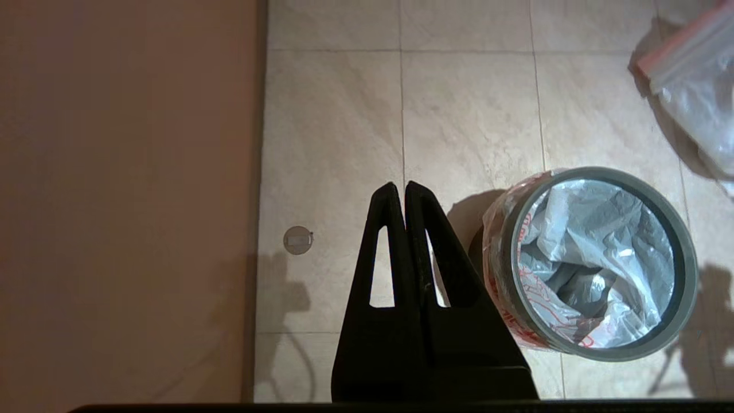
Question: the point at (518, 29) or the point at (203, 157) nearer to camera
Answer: I'd say the point at (203, 157).

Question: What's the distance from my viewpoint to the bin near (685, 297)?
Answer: Close to 48.5 centimetres.

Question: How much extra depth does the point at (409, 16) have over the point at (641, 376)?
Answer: 13.5 centimetres more distance.

